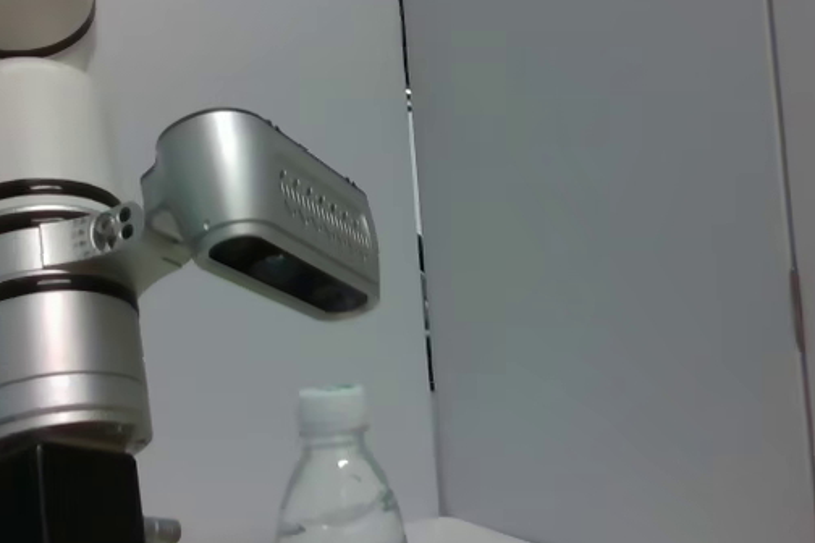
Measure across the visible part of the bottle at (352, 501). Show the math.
True size: about 5.1 cm
Edges: (281, 505), (394, 500)
Apparent size = sqrt((394 - 281)^2 + (505 - 500)^2) = 113 px
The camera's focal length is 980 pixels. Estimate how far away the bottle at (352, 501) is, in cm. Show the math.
Depth = focal length * true size / apparent size = 980 * 5.1 / 113 = 44.2 cm
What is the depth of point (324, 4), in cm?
89.9
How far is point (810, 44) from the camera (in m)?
0.563
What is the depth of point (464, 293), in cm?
86.9
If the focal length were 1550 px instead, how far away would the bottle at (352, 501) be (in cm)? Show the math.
Depth = focal length * true size / apparent size = 1550 * 5.1 / 113 = 70.0 cm
